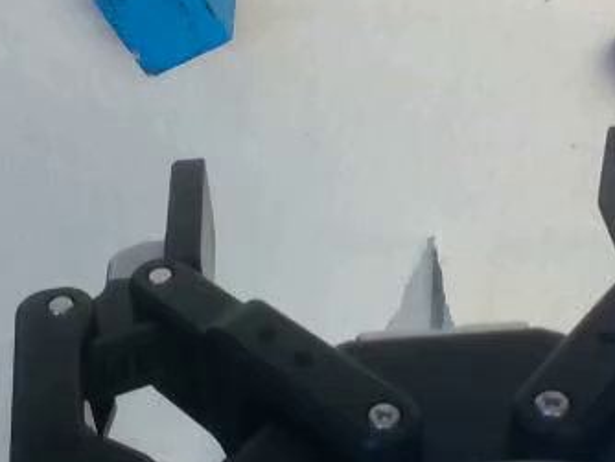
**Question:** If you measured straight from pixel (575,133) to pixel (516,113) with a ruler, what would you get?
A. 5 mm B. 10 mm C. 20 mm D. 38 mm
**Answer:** D. 38 mm

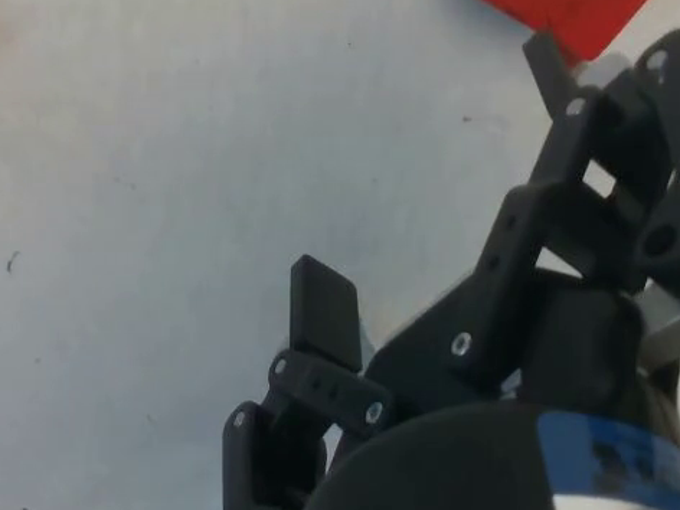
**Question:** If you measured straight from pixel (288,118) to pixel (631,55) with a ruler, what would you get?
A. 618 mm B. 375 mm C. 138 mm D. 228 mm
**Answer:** C. 138 mm

